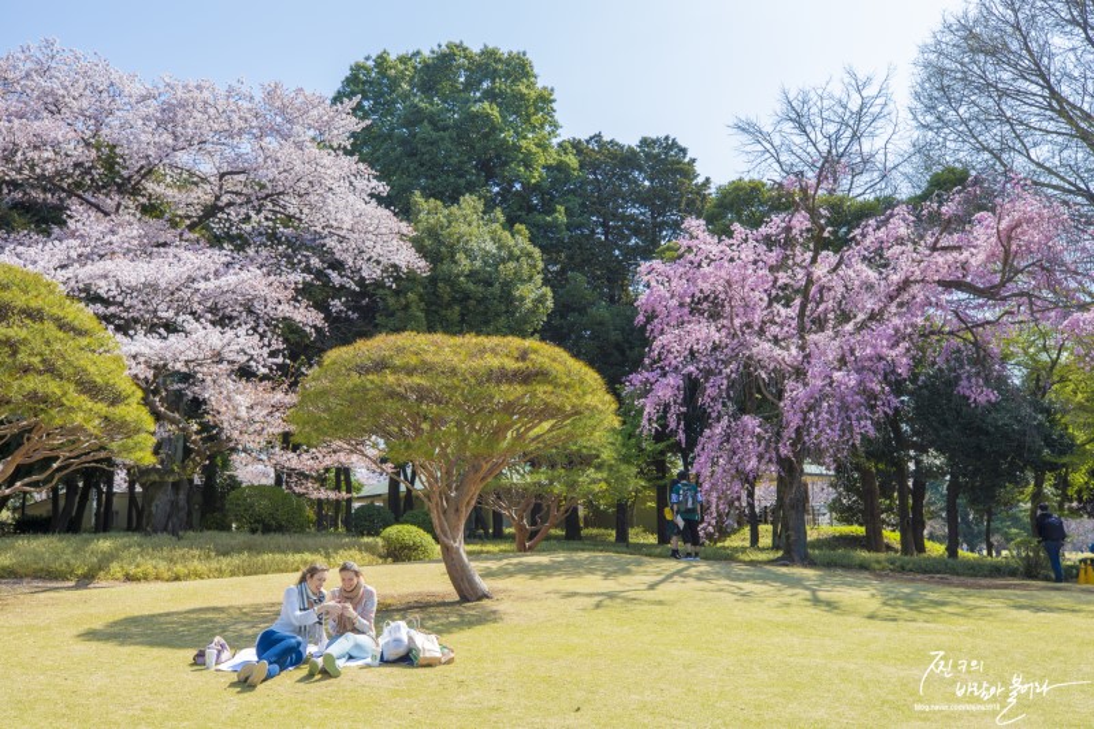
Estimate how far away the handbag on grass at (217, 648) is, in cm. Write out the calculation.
Endpoints: (193, 664), (225, 640)
Real span ≈ 38.7 cm
Span in pixels = √((225 - 193)² + (664 - 640)²) = 40 px
Focal length ≈ 840 px
Distance = focal length × real span / span in pixels = 840 × 38.7 / 40 = 812.7 cm
